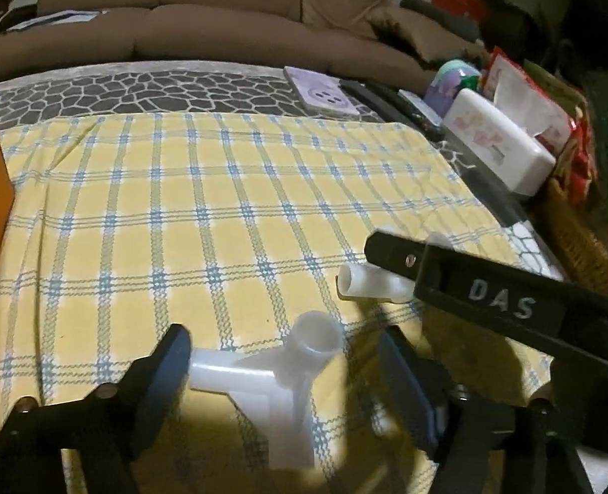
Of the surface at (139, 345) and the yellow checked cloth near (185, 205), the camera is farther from the yellow checked cloth near (185, 205).
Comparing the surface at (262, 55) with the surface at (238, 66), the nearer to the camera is the surface at (238, 66).
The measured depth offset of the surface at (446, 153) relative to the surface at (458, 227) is 11.8 centimetres.
